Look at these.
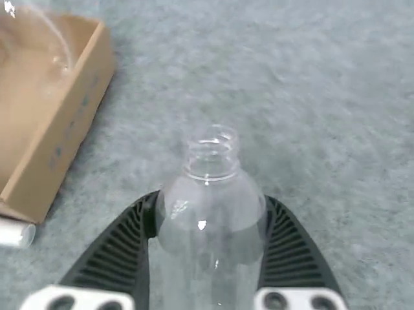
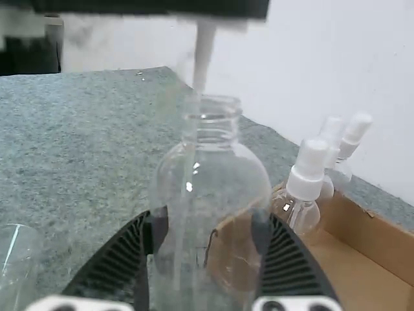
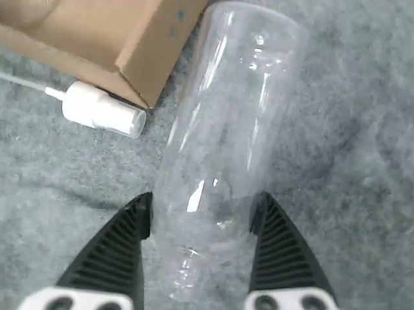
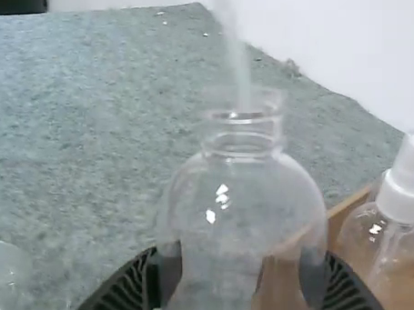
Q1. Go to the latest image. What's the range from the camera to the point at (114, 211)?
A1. Close to 30.4cm.

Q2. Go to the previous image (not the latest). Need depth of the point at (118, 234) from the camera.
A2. Roughly 10.3cm.

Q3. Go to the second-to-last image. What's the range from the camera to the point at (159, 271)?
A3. It's 16.9cm away.

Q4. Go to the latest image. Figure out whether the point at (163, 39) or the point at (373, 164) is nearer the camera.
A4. The point at (373, 164) is closest.

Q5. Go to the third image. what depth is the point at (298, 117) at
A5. Somewhere near 16.7cm.

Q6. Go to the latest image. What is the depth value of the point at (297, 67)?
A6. It's roughly 53.0cm from the lens.

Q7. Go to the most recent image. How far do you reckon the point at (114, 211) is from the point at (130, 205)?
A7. Roughly 1.2cm.

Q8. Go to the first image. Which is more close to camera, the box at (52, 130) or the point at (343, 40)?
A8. The box at (52, 130) is closest.

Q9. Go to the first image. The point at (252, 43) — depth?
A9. The point at (252, 43) sits about 28.8cm away.

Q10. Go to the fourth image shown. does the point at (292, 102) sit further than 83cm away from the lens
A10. No

